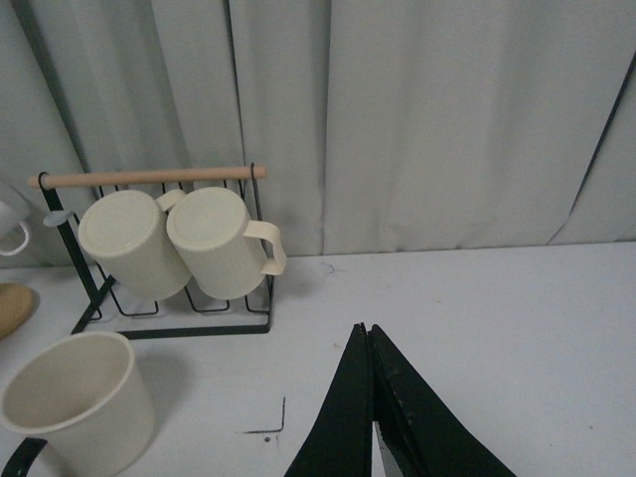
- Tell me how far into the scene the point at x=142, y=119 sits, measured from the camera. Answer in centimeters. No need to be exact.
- approx. 43 centimeters
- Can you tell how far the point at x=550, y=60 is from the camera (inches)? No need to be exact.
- approx. 16 inches
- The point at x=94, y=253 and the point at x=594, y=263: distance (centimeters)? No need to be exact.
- approx. 62 centimeters
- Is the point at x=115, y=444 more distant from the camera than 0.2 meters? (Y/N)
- Y
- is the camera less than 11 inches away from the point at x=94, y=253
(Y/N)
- N
